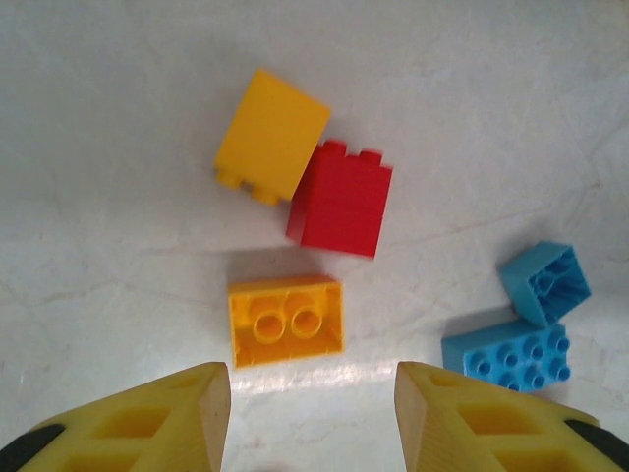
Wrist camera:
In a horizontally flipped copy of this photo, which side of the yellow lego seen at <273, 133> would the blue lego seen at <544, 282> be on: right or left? left
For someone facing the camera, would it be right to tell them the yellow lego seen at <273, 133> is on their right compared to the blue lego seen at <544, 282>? yes
